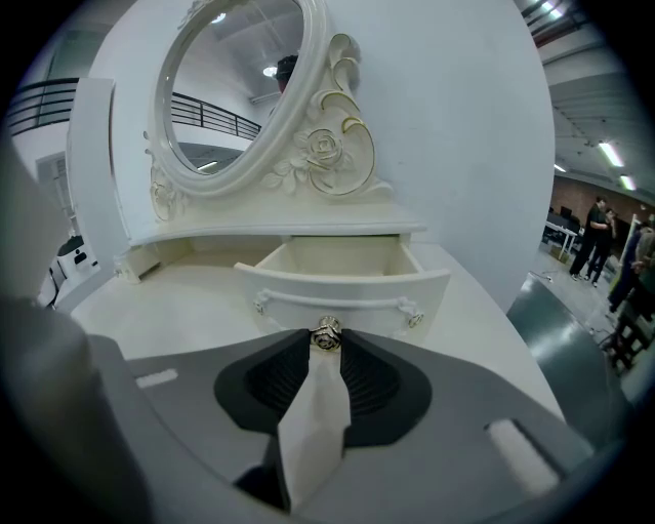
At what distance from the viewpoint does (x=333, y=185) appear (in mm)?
266

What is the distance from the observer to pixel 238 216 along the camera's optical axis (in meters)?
0.28

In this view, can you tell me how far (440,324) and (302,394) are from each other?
157 mm

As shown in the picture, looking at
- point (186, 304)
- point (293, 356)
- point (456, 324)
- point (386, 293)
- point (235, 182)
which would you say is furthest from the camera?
point (235, 182)

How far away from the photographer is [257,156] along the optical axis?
242 mm

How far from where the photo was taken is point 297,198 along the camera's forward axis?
287 millimetres

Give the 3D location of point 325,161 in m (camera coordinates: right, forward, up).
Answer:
(-0.004, 0.237, 0.172)

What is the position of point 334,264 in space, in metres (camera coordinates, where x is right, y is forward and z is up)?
(0.010, 0.215, -0.003)

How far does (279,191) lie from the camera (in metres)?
0.29

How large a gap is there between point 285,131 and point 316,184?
0.366ft

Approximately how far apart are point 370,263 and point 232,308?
20.3 centimetres

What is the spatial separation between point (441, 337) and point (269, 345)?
0.536 ft

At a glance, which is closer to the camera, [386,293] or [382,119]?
[386,293]

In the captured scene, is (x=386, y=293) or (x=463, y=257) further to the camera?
(x=463, y=257)

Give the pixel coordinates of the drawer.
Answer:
[342,278]

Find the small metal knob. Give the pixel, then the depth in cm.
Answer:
(328, 332), 10.4 cm

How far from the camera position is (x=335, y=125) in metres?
0.21

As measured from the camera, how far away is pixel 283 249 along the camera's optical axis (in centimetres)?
20.0

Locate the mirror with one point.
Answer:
(227, 91)

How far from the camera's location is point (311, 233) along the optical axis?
0.17 meters
